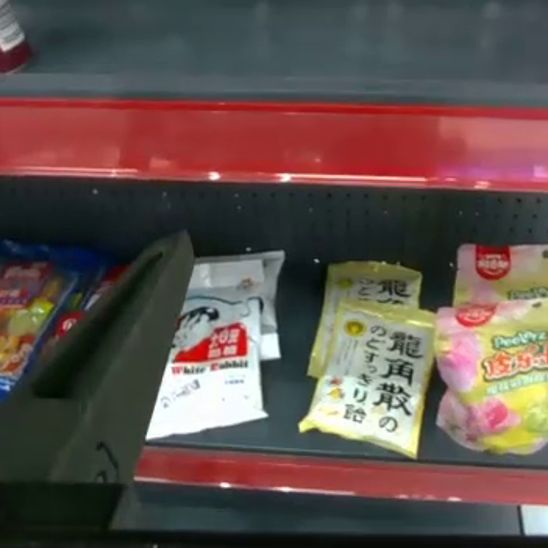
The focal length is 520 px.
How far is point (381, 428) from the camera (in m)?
0.57
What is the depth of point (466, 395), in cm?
50.9
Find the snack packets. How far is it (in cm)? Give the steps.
Pixel: (373, 377)
Opposite edges: (325, 359), (429, 383)
Size in the image = sqrt((429 - 325)**2 + (383 - 359)**2) = 107 px
Physical size ~ 12.5 cm
Distance = focal length * physical size / size in the image = 520 * 12.5 / 107 = 60.7 cm
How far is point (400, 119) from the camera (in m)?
0.25
